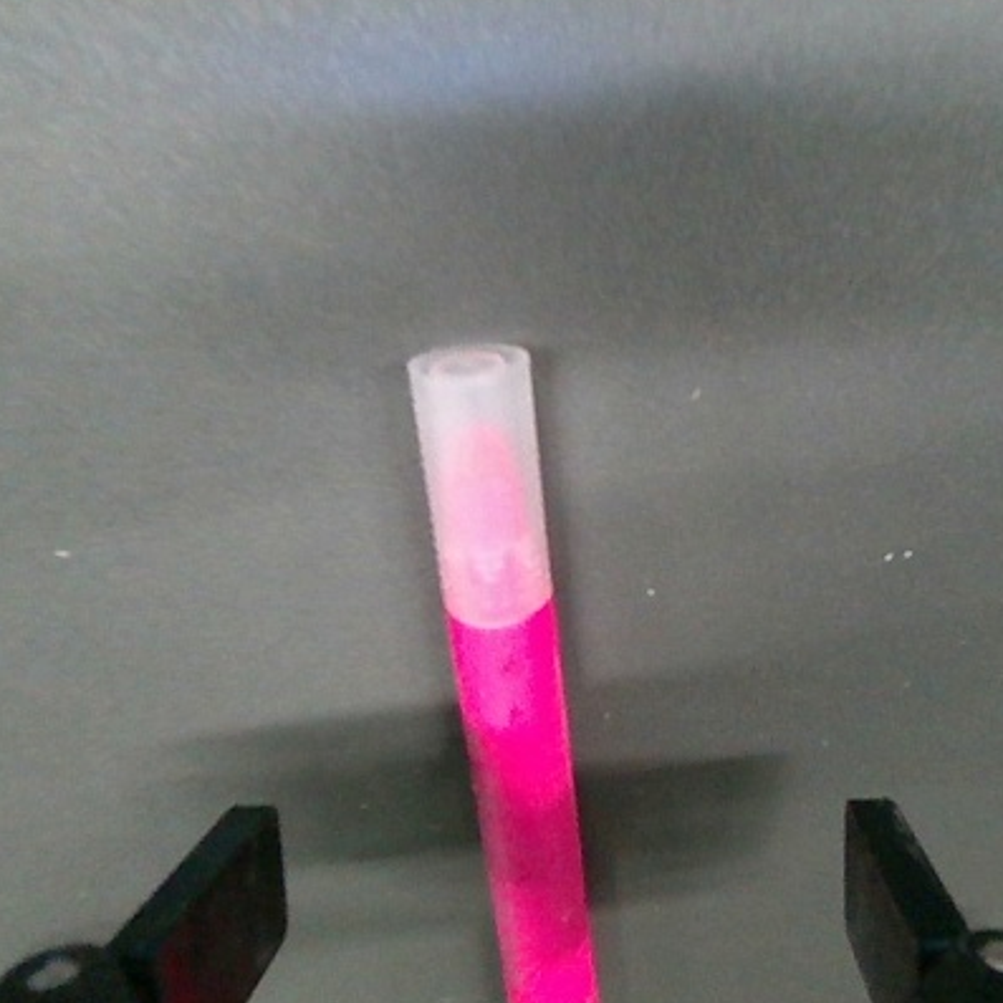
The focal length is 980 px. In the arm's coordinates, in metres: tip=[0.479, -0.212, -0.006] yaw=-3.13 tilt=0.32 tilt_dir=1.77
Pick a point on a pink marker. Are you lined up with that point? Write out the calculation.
Pink marker: at (509, 738)
Where the gripper would land: (567, 868)
Gap right in the picture ≈ -0.008 m
Gap up in the picture ≈ 0.030 m
Picture right, in the arm's axes = (cos(yaw), sin(yaw)) = (cos(-3.13), sin(-3.13)) = (-1.000, -0.012)
Picture up, in the arm's axes = (-sin(yaw), cos(yaw)) = (0.012, -1.000)
Move = gap right × picture right + gap up × picture up = -0.008 × (-1.000, -0.012) + 0.030 × (0.012, -1.000) = (0.008, -0.030) m
Goal = tip + move = (0.479, -0.212) + (0.008, -0.030) = (0.487, -0.242) m
Length of the move = √(0.008² + (-0.030)²) = 0.031 m
Lined up (within 0.02 m)? 0.031 ≥ 0.02, so no
